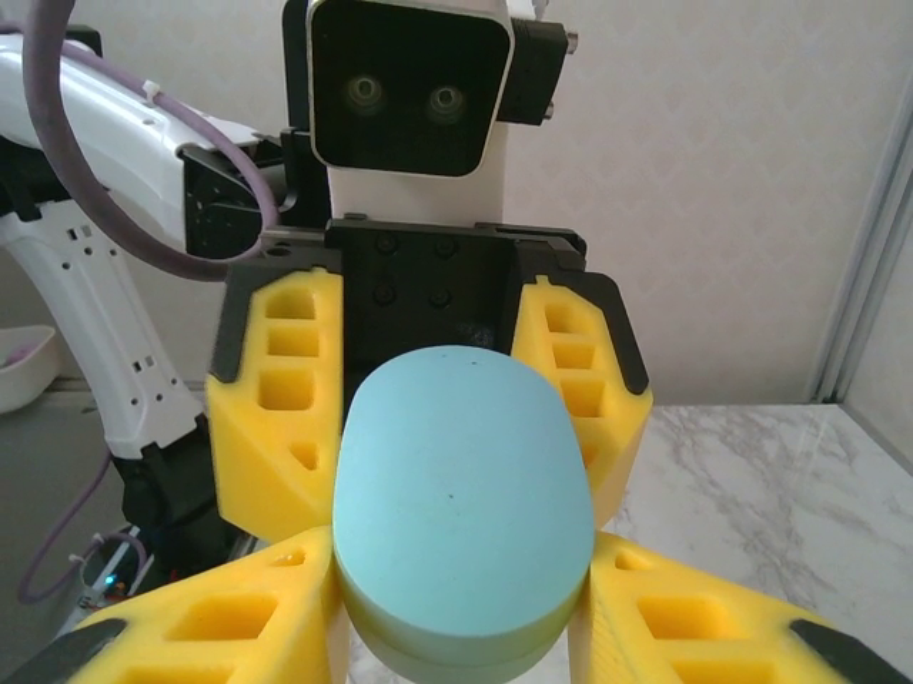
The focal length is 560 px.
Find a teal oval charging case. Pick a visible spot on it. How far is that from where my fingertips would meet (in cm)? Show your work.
Where the fingertips would meet: pixel (464, 553), depth ≈ 9.4 cm
Teal oval charging case: pixel (464, 533), depth ≈ 7.9 cm
Ahead = object depth − fingertip depth = 7.9 − 9.4 = -1.5 cm
Right of the fingertips ≈ 0.0 cm
Down from the fingertips ≈ -0.8 cm
Total distance = √(ahead² + right² + down²) = √((-1.5)² + 0.0² + (-0.8)²) = 1.7 cm
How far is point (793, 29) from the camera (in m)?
0.593
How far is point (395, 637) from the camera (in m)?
0.075
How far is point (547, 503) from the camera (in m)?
0.084
